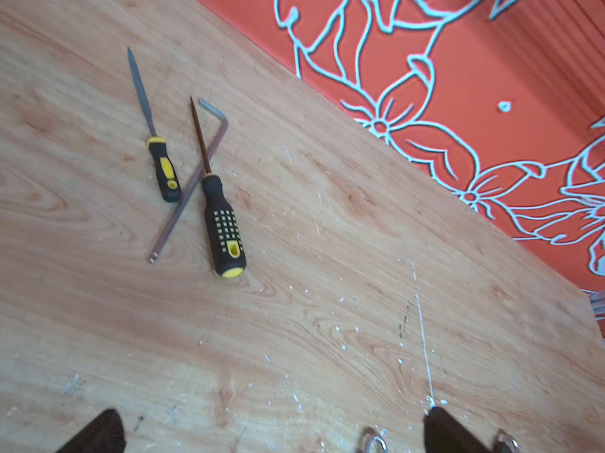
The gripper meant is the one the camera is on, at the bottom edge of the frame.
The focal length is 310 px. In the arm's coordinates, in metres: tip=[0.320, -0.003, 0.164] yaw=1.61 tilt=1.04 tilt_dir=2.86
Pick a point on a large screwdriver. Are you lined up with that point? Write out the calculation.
Large screwdriver: at (223, 225)
Spot straight below the gripper: (161, 426)
Offset right in the picture ≈ 0.025 m
Offset up in the picture ≈ 0.145 m
Picture right, in the arm's axes = (cos(yaw), sin(yaw)) = (cos(1.61), sin(1.61)) = (-0.039, 0.999)
Picture up, in the arm's axes = (-sin(yaw), cos(yaw)) = (-0.999, -0.039)
Move = offset right × picture right + offset up × picture up = 0.025 × (-0.039, 0.999) + 0.145 × (-0.999, -0.039) = (-0.146, 0.019) m
Goal = tip + move = (0.320, -0.003) + (-0.146, 0.019) = (0.174, 0.016) m
Distance to move = √((-0.146)² + 0.019²) = 0.147 m
Lined up (within 0.02 m)? 0.147 ≥ 0.02, so no
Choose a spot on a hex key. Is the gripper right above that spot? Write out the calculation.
Hex key: at (191, 187)
Spot straight below the gripper: (161, 426)
Offset right in the picture ≈ -0.004 m
Offset up in the picture ≈ 0.189 m
Picture right, in the arm's axes = (cos(yaw), sin(yaw)) = (cos(1.61), sin(1.61)) = (-0.039, 0.999)
Picture up, in the arm's axes = (-sin(yaw), cos(yaw)) = (-0.999, -0.039)
Move = offset right × picture right + offset up × picture up = -0.004 × (-0.039, 0.999) + 0.189 × (-0.999, -0.039) = (-0.189, -0.011) m
Goal = tip + move = (0.320, -0.003) + (-0.189, -0.011) = (0.131, -0.014) m
Distance to move = √((-0.189)² + (-0.011)²) = 0.189 m
Lined up (within 0.02 m)? 0.189 ≥ 0.02, so no
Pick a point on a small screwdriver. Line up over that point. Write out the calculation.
Small screwdriver: at (162, 169)
Spot straight below the gripper: (161, 426)
Offset right in the picture ≈ -0.033 m
Offset up in the picture ≈ 0.188 m
Picture right, in the arm's axes = (cos(yaw), sin(yaw)) = (cos(1.61), sin(1.61)) = (-0.039, 0.999)
Picture up, in the arm's axes = (-sin(yaw), cos(yaw)) = (-0.999, -0.039)
Move = offset right × picture right + offset up × picture up = -0.033 × (-0.039, 0.999) + 0.188 × (-0.999, -0.039) = (-0.187, -0.040) m
Goal = tip + move = (0.320, -0.003) + (-0.187, -0.040) = (0.133, -0.043) m
Distance to move = √((-0.187)² + (-0.040)²) = 0.191 m
Lined up before the move (within 0.02 m)? 0.191 ≥ 0.02, so no
